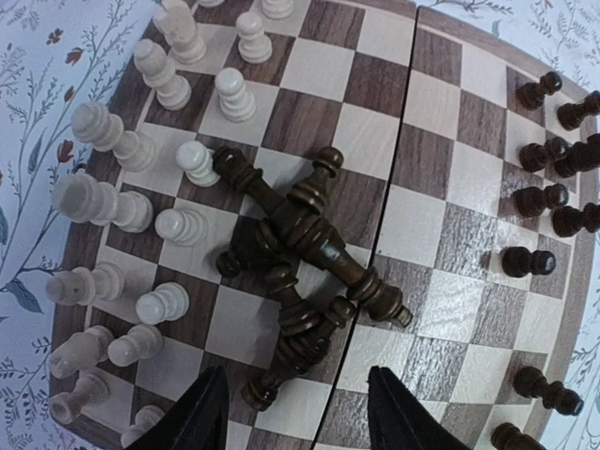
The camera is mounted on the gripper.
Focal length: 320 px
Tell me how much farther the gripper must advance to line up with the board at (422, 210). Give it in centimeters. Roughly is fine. 6 centimeters.
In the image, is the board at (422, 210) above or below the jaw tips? Above.
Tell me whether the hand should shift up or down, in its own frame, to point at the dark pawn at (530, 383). Down.
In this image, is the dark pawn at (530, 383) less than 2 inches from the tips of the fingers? No.
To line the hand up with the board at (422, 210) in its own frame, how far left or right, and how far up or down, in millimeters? Right by 54 millimeters, up by 34 millimeters.
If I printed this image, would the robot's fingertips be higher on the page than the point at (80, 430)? Yes.
